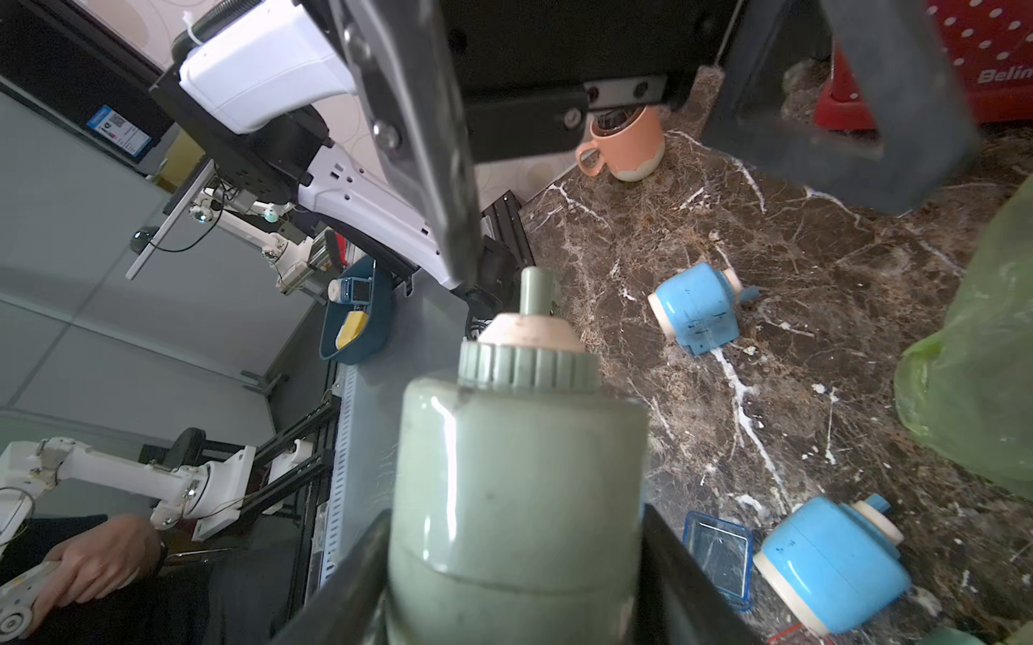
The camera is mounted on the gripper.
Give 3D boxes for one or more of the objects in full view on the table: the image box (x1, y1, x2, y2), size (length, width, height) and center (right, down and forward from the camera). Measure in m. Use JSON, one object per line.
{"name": "blue bottle", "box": [648, 263, 759, 355], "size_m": [0.086, 0.047, 0.086], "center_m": [0.196, -0.007, 0.372]}

